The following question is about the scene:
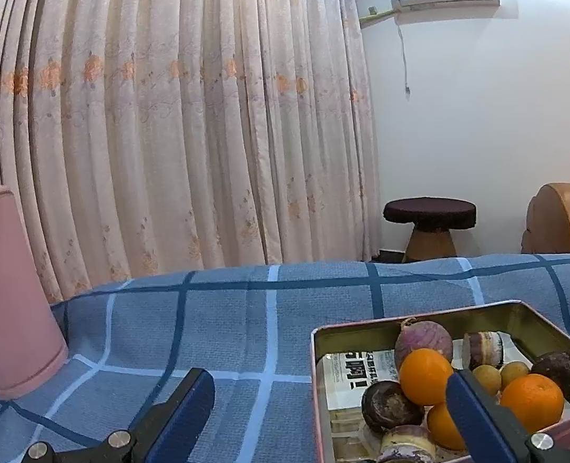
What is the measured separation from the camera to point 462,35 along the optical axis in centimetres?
184.9

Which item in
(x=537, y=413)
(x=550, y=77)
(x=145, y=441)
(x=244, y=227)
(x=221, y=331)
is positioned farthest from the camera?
(x=550, y=77)

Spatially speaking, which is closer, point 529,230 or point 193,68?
point 193,68

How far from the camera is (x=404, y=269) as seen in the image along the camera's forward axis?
1.063 feet

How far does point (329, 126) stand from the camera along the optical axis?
6.653 feet

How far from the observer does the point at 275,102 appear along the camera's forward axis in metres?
1.570

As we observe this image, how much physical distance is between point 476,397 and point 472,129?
2.498 meters

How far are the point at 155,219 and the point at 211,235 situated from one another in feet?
0.862

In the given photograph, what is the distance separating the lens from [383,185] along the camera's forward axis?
2552mm

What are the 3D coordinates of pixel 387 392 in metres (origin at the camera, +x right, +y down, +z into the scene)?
(0.066, 0.104, 0.184)

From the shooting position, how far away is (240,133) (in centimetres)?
134.1

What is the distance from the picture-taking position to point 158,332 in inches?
12.83

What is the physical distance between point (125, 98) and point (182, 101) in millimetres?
259

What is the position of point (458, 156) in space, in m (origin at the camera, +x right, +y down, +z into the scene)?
(1.272, -0.614, 2.153)

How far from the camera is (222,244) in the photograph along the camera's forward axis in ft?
4.705

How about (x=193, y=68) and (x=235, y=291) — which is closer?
(x=235, y=291)

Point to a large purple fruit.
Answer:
[423, 342]

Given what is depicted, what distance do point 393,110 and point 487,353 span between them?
249.1 centimetres
